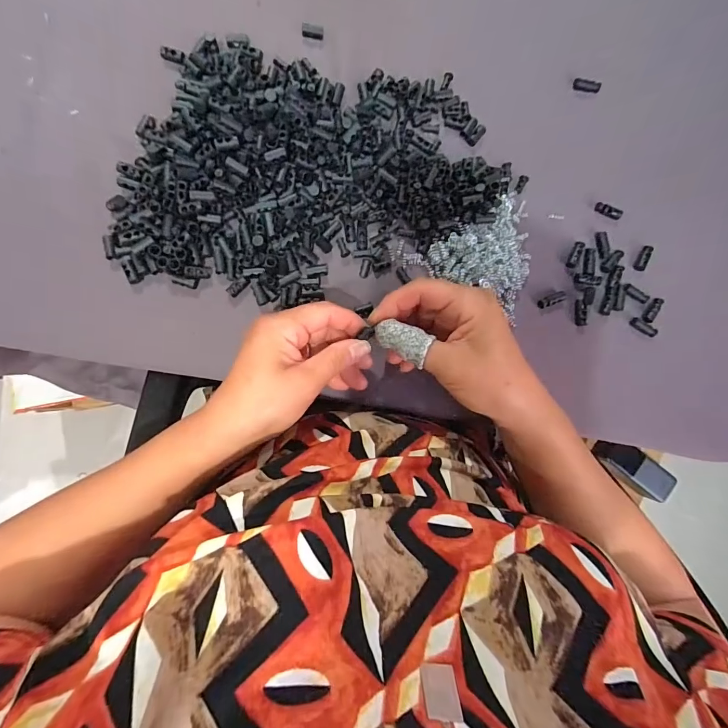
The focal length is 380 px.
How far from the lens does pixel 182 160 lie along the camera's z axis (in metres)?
0.296

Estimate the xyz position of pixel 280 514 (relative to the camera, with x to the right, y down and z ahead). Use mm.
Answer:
(-43, 77, 194)

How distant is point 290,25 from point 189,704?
0.481 metres

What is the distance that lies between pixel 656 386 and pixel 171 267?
70.0cm

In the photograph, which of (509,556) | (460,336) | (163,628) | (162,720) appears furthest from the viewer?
(460,336)

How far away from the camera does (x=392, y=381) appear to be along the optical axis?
0.332 metres

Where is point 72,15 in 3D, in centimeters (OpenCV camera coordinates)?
(-24.9, -29.6, 32.2)

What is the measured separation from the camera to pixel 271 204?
1.058 feet

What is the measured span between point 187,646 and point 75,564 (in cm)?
13.0

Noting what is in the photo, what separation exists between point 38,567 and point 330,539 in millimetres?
186

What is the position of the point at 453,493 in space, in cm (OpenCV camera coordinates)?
(6.2, 9.0, 26.4)

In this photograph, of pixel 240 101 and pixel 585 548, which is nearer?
pixel 585 548

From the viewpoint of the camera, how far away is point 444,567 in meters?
0.200

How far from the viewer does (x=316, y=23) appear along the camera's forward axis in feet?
1.125

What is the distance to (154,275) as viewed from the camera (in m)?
0.308

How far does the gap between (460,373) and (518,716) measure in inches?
6.73

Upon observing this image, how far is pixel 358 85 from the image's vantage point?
0.342 m

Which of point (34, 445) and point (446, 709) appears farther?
point (34, 445)

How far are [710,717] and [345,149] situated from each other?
1.357ft

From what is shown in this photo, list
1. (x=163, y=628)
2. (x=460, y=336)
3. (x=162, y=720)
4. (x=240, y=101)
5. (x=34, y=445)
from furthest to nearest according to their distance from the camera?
(x=34, y=445) → (x=240, y=101) → (x=460, y=336) → (x=163, y=628) → (x=162, y=720)

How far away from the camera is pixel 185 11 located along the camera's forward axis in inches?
13.03

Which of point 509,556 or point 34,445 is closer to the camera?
point 509,556

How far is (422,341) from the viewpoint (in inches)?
10.00
